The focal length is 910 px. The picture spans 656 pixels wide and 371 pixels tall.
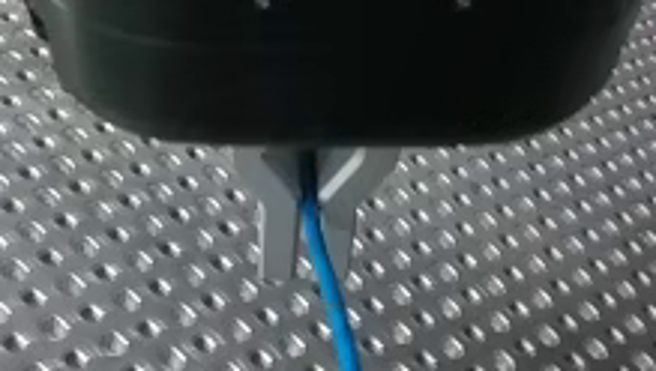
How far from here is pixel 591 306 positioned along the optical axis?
39.3 cm

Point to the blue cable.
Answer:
(345, 354)

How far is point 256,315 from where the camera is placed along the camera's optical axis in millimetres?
329

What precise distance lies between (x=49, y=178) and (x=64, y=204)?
0.016 m

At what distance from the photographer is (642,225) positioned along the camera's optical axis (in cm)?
44.8

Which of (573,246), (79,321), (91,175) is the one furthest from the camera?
(573,246)

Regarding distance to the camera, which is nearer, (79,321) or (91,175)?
(79,321)

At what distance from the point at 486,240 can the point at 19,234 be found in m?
0.197

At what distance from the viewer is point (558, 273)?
15.81 inches

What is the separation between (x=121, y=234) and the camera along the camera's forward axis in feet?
1.118

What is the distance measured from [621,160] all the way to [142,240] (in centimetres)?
27.1

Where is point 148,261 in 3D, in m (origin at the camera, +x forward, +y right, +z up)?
(0.334, -0.067, -0.029)

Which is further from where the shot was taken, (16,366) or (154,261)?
(154,261)

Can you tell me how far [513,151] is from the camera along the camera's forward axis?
0.461 m

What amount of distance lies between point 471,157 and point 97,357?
0.730 ft

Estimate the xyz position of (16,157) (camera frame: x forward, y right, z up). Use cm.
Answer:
(35.5, -12.4, 1.2)

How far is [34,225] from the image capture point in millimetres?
329

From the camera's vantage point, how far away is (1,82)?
1.262 feet
